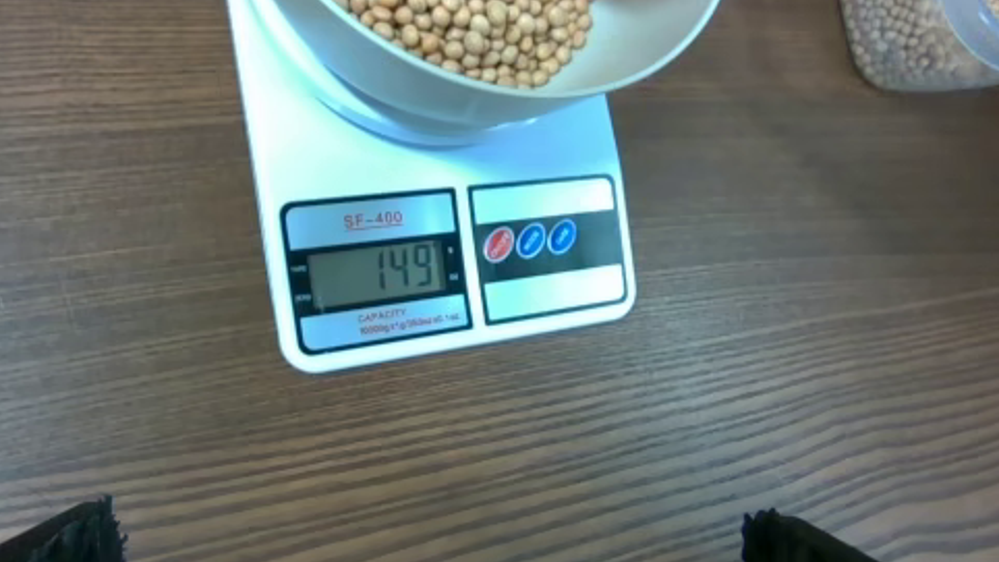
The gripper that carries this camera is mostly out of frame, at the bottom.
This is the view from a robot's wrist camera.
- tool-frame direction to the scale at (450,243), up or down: down
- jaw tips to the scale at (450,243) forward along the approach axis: 176 mm
